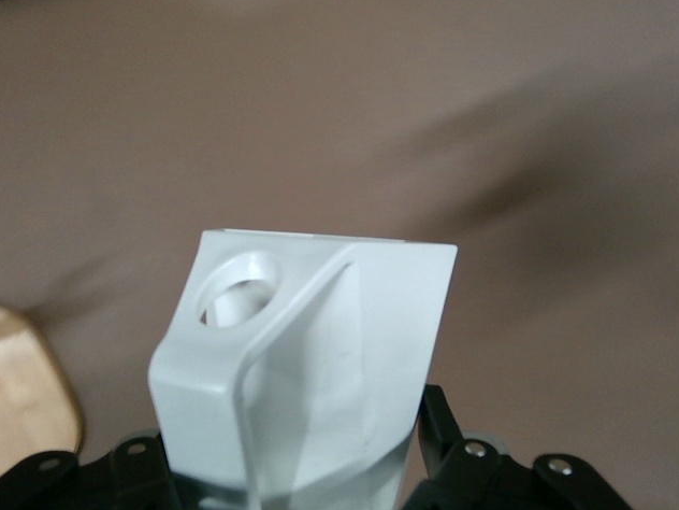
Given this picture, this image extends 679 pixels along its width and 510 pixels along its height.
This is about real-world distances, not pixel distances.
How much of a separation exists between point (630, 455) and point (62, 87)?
83.5 cm

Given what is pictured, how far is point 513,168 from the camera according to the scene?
0.515 meters

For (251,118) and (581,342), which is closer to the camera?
(251,118)

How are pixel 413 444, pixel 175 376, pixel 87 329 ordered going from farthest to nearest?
pixel 413 444 > pixel 87 329 > pixel 175 376

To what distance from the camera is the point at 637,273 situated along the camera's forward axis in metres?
0.530

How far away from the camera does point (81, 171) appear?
0.476 meters

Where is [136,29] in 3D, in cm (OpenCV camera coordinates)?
(-23.2, -25.8, 47.7)

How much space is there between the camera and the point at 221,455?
0.101m

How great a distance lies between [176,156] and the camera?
1.588ft

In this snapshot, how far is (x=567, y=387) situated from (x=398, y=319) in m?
0.497

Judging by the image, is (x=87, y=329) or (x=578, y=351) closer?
(x=87, y=329)

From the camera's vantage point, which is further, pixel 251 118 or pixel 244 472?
pixel 251 118

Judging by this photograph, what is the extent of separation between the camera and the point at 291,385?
0.456 ft

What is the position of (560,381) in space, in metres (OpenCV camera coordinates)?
(0.284, 0.163, 0.527)

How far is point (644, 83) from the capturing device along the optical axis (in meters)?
0.527

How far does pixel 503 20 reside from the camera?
51.1 centimetres

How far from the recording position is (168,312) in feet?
1.598

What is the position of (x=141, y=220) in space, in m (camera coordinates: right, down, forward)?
(-0.229, -0.040, 0.482)

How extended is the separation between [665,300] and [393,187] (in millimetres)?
388

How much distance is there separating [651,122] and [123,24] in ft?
2.155

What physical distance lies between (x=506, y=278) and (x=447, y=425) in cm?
43.3

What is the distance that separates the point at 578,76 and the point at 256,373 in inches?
22.50

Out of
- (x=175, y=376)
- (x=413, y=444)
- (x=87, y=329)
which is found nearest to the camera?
(x=175, y=376)
